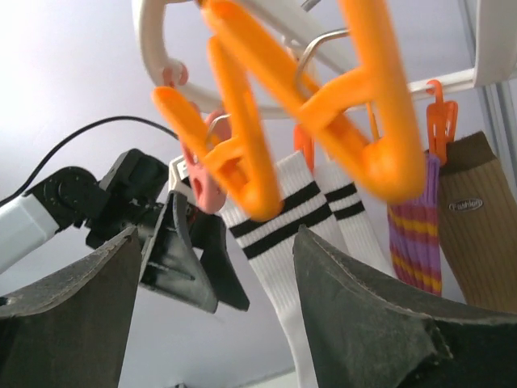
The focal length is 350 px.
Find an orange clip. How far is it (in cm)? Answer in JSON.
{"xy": [443, 109], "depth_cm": 28.2}
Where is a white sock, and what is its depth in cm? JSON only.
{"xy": [265, 238], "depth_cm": 25.7}
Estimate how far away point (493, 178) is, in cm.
27.8
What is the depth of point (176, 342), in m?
0.71
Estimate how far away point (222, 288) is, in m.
0.42
